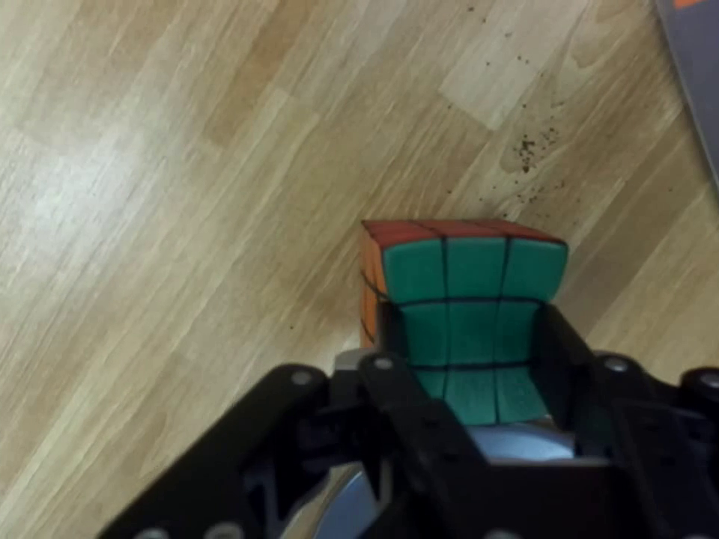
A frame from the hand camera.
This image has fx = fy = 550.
Of pixel (609, 438) and pixel (149, 281), the more distant from the viewpoint is pixel (149, 281).
Pixel (19, 70) appears at a camera distance of 0.18 m.
In this image, the depth of pixel (281, 189) is roughly 0.20 m.
The camera is separated from pixel (389, 297) by 0.16 m.
As far as I can tell, pixel (73, 169) is 0.19 m from the camera.
The direct distance between pixel (149, 281) and pixel (73, 169) works out to 0.05 m.
In the real scene, pixel (19, 70) and pixel (389, 297) are separated by 0.14 m, point to point.
